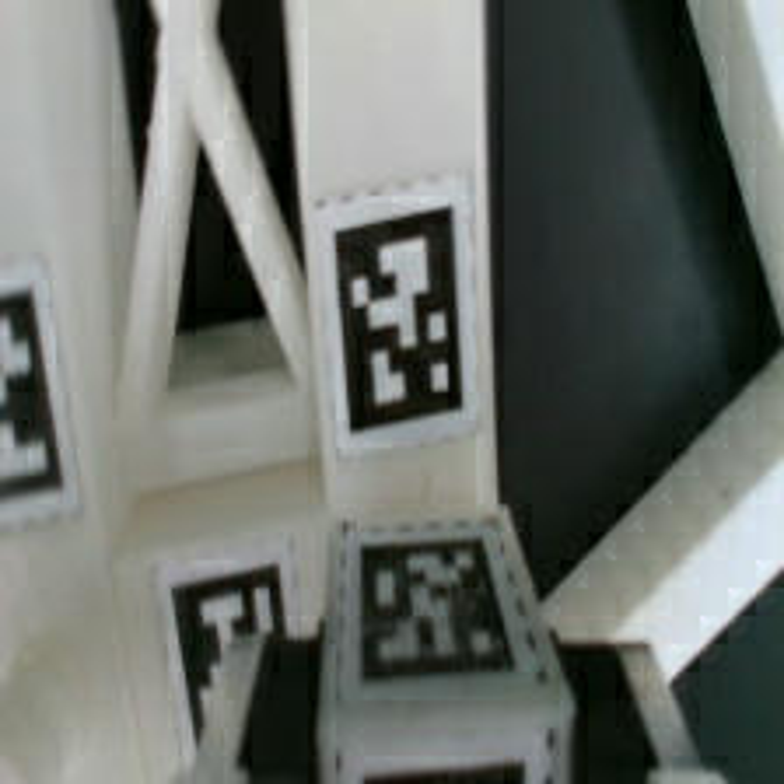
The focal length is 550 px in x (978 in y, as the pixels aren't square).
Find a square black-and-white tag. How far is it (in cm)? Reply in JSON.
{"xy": [397, 292], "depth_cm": 9.1}
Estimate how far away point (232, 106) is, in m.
0.10
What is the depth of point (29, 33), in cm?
8.5
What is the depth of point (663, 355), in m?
0.20
